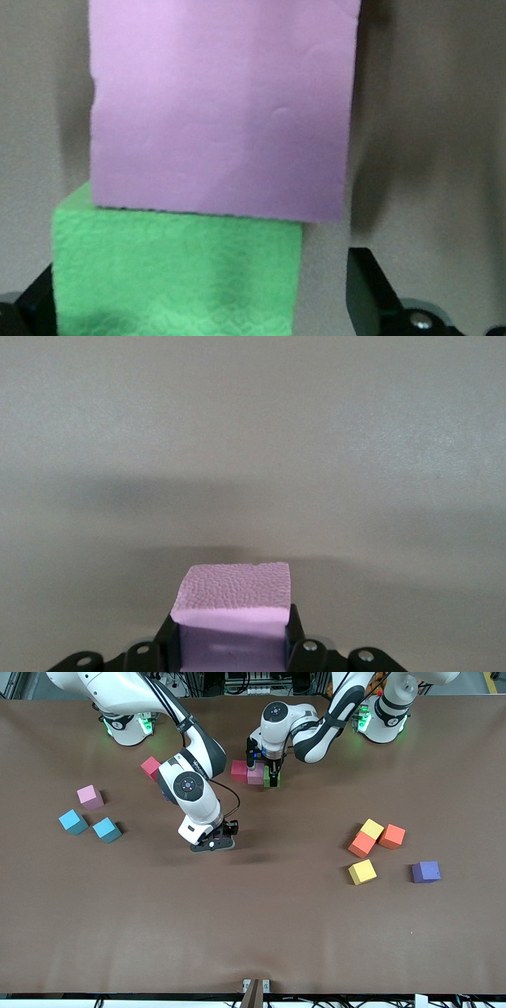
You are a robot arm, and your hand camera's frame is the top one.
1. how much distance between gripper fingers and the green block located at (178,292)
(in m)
0.061 m.
